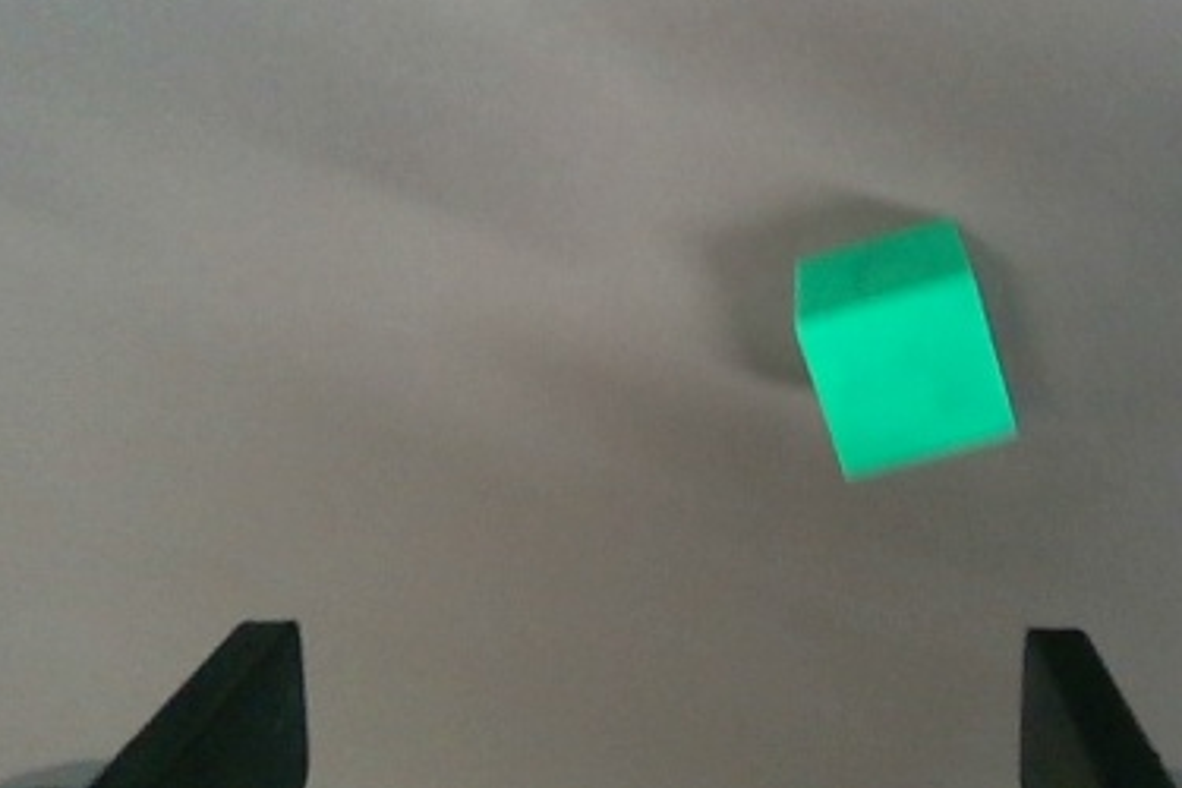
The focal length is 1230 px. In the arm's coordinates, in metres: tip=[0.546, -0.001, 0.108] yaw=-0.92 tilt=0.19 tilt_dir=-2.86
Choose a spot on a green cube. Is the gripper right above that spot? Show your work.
Green cube: at (890, 310)
Spot straight below the gripper: (726, 407)
Offset right in the image ≈ 0.033 m
Offset up in the image ≈ 0.033 m
Image right, in the arm's axes = (cos(yaw), sin(yaw)) = (cos(-0.92), sin(-0.92)) = (0.606, -0.796)
Image up, in the arm's axes = (-sin(yaw), cos(yaw)) = (0.796, 0.606)
Move = offset right × image right + offset up × image up = 0.033 × (0.606, -0.796) + 0.033 × (0.796, 0.606) = (0.046, -0.006) m
Target = tip + move = (0.546, -0.001) + (0.046, -0.006) = (0.592, -0.007) m
Length of the move = √(0.046² + (-0.006)²) = 0.046 m
Lined up (within 0.02 m)? 0.046 ≥ 0.02, so no
